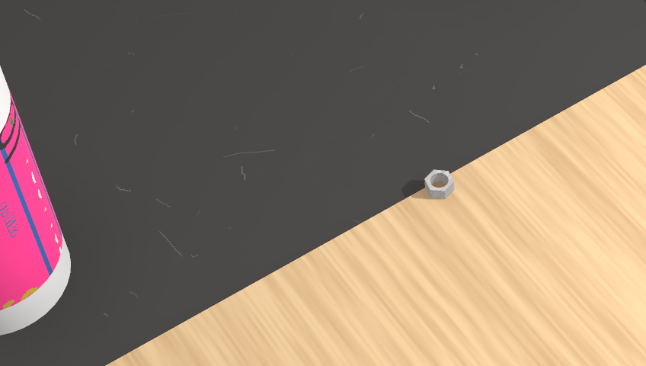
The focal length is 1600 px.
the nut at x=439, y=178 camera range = 603 mm.
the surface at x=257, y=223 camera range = 602 mm.
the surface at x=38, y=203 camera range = 556 mm.
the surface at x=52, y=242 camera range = 573 mm.
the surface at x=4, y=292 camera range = 563 mm.
